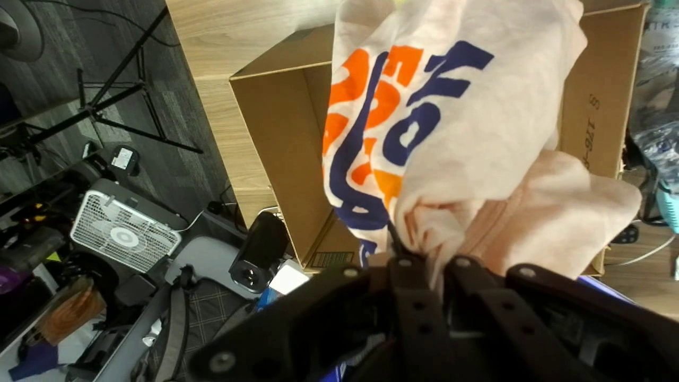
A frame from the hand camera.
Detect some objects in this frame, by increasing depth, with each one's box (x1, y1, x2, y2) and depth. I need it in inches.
1. clear plastic bag: [629, 7, 679, 194]; 23.3 in
2. cardboard box: [230, 0, 647, 272]; 25.7 in
3. black cylindrical speaker: [229, 212, 288, 293]; 34.8 in
4. black tripod: [29, 7, 203, 154]; 55.8 in
5. gray backpack: [131, 267, 255, 382]; 59.2 in
6. white box fan: [70, 179, 186, 273]; 84.0 in

